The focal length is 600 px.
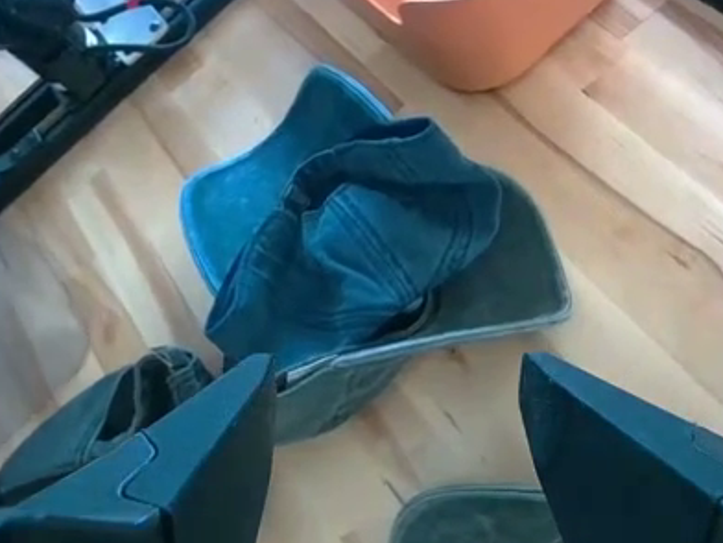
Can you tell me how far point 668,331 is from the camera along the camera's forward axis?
0.35 metres

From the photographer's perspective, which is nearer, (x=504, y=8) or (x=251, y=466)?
(x=251, y=466)

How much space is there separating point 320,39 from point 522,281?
0.27 metres

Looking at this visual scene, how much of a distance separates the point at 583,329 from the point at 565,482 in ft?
0.96

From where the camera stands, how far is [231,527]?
0.251ft

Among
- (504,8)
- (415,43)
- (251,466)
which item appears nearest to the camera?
(251,466)

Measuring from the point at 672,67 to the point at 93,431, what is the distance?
439mm

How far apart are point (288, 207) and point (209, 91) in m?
0.18

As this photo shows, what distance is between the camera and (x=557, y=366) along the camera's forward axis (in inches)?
3.94

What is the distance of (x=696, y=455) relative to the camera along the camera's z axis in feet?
0.23

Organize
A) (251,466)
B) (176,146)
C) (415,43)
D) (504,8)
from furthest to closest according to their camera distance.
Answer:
(176,146), (415,43), (504,8), (251,466)

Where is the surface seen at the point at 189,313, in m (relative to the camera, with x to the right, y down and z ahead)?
(-0.130, 0.032, 0.451)

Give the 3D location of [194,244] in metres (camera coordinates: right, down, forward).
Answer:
(-0.109, -0.017, 0.390)

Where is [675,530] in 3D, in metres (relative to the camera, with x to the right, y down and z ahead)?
(0.035, 0.029, 0.066)

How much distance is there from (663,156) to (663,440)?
0.36 m

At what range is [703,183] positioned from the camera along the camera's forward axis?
1.216 ft

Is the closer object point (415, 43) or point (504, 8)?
point (504, 8)

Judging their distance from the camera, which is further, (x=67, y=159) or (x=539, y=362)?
(x=67, y=159)

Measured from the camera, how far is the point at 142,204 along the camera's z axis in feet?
1.64

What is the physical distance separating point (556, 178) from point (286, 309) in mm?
197

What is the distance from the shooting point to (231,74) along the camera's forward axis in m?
0.51

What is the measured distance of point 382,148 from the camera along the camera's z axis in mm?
355

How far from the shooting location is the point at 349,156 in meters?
0.38
